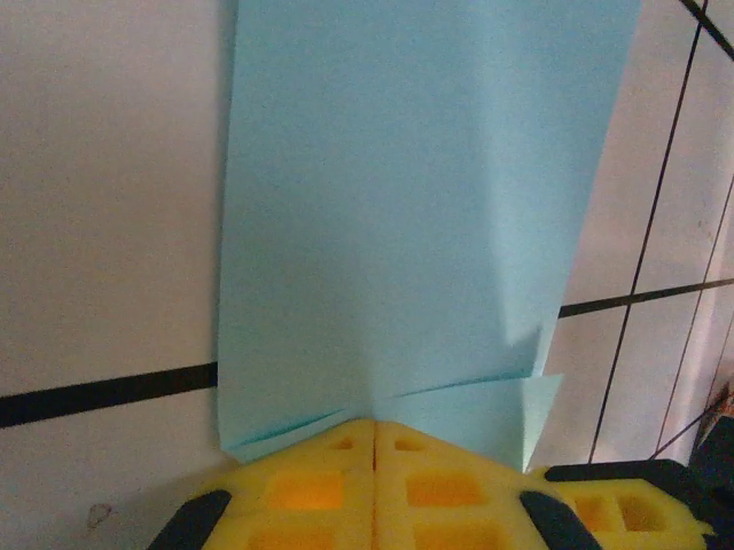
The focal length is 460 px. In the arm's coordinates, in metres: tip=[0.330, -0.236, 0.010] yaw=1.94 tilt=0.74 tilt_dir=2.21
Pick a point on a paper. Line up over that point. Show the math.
Paper: at (414, 154)
Spot straight below the gripper: (367, 439)
Gap right in the image ≈ 0.009 m
Gap up in the image ≈ 0.057 m
Image right, in the arm's axes = (cos(yaw), sin(yaw)) = (cos(1.94), sin(1.94)) = (-0.361, 0.933)
Image up, in the arm's axes = (-sin(yaw), cos(yaw)) = (-0.933, -0.361)
Move = gap right × image right + gap up × image up = 0.009 × (-0.361, 0.933) + 0.057 × (-0.933, -0.361) = (-0.056, -0.012) m
Goal = tip + move = (0.330, -0.236) + (-0.056, -0.012) = (0.274, -0.248) m
Distance to move = √((-0.056)² + (-0.012)²) = 0.057 m
Already lined up (within 0.02 m)? 0.057 ≥ 0.02, so no
